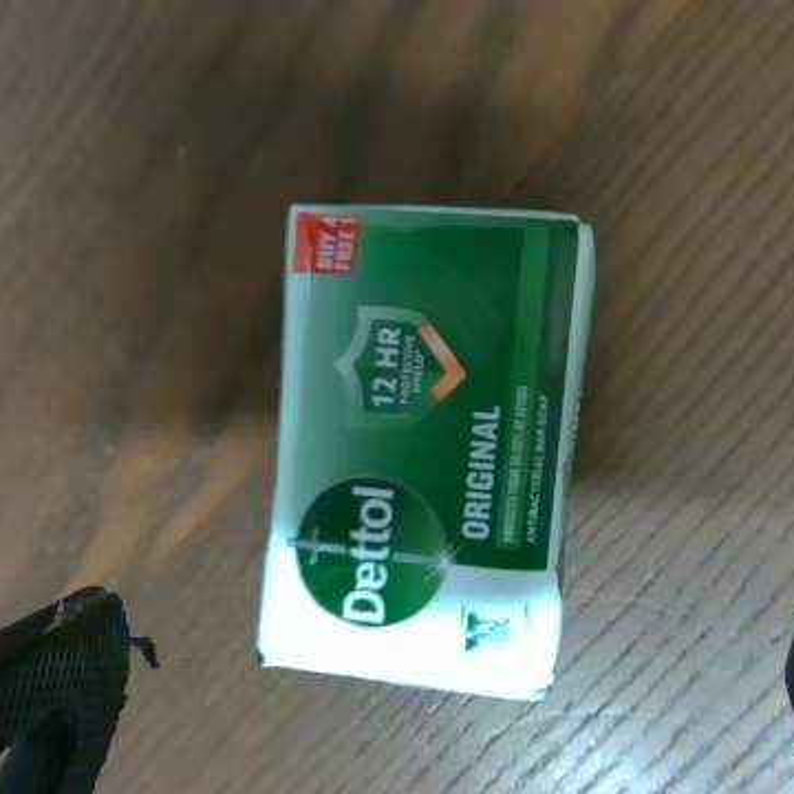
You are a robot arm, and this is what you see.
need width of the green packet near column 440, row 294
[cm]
About 5.2 centimetres across.
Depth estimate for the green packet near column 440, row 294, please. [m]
Close to 0.124 metres.
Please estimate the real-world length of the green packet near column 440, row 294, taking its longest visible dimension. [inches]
Maybe 3.4 inches.
